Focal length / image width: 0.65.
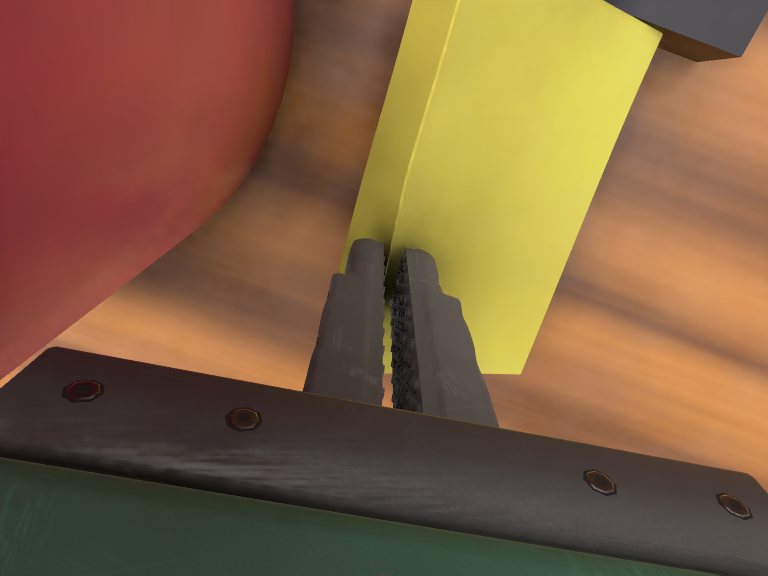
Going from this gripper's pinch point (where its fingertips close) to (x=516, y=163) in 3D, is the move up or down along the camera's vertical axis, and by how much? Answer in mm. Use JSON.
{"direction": "up", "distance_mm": 41}

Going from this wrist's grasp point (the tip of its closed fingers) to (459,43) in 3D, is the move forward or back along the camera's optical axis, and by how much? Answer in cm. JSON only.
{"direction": "back", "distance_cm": 2.5}

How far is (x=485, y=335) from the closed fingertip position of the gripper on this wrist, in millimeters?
58

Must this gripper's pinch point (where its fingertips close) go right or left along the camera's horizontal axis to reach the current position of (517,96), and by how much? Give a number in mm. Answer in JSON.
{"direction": "right", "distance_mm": 46}

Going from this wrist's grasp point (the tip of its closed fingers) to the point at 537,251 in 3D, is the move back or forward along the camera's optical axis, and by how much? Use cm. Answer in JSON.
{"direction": "forward", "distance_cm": 2.3}

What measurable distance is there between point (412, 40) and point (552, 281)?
0.372ft

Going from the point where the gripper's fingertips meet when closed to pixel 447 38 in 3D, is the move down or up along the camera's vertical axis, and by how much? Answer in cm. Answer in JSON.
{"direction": "up", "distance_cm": 7.3}

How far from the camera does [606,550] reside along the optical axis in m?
0.062

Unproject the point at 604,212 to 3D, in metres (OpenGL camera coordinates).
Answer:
(0.108, 0.037, -0.247)

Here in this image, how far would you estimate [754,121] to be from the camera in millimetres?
226

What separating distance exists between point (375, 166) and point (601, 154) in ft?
0.305

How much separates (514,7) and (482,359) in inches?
5.32

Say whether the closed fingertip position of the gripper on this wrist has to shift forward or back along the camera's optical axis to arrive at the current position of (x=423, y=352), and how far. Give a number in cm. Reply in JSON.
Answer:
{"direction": "back", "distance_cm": 7.0}

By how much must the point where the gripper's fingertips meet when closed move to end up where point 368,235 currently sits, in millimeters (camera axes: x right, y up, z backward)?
(-7, 15, -4)

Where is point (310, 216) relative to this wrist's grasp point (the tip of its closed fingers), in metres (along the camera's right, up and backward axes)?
(-0.040, 0.032, -0.077)

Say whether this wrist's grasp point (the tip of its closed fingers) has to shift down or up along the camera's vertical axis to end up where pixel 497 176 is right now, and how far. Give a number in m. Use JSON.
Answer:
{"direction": "up", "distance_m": 0.036}

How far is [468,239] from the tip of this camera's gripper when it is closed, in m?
0.034

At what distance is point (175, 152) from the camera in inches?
5.44

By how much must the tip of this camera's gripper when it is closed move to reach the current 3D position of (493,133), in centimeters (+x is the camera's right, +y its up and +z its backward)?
(3.7, 5.0, 0.8)

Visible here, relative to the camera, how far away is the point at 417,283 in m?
0.152
